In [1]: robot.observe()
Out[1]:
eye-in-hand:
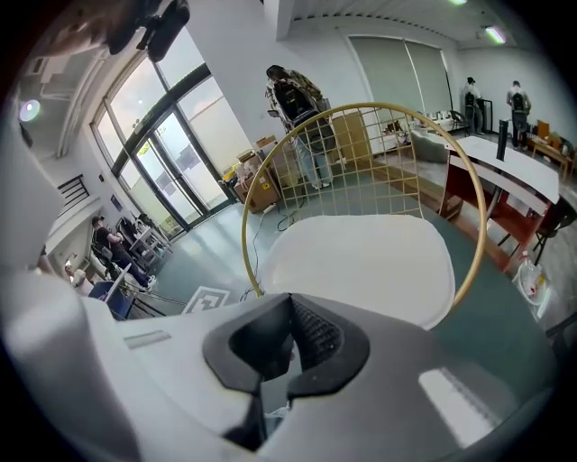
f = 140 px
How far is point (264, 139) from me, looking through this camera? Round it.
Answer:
The depth is 1.70 metres.
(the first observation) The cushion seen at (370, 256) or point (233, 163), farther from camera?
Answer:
The farther one is point (233, 163).
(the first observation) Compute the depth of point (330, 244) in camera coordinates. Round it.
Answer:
Approximately 0.32 metres.
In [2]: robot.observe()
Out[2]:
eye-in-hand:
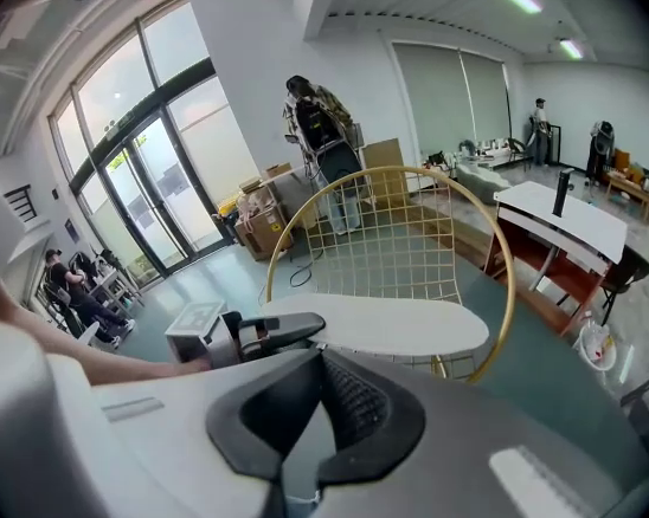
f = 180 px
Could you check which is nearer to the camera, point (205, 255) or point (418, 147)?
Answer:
Point (418, 147) is nearer.
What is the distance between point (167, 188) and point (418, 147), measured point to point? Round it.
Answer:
~3.87 metres
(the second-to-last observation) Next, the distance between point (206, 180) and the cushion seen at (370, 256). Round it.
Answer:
It's about 3.11 metres.
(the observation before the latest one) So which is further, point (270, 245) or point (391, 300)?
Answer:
I think point (270, 245).
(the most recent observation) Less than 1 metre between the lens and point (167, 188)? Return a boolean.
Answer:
false
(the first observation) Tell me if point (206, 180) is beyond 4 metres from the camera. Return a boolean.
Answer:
false
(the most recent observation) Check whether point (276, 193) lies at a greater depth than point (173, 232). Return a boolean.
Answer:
false
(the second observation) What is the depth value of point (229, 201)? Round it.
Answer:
Somewhere near 2.41 metres.
